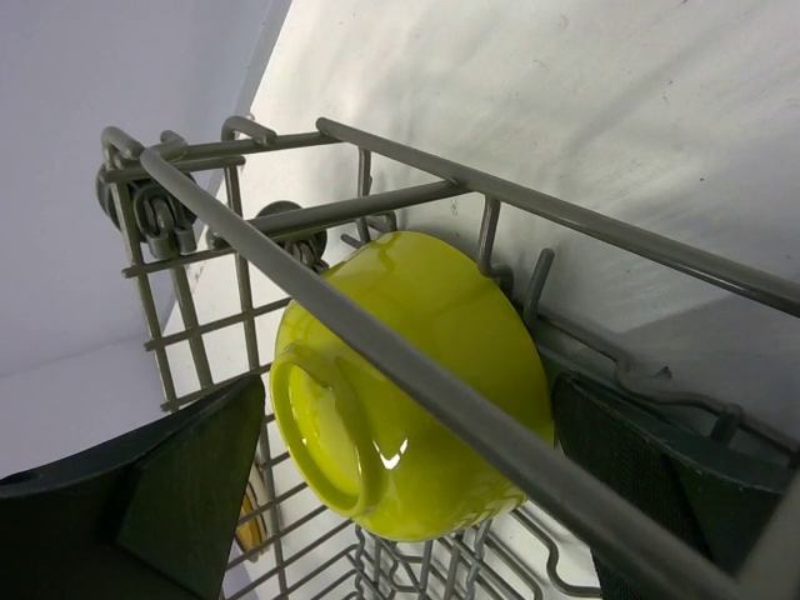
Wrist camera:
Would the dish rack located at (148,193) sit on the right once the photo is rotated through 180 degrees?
Yes.
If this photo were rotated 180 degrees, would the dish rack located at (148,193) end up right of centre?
Yes.
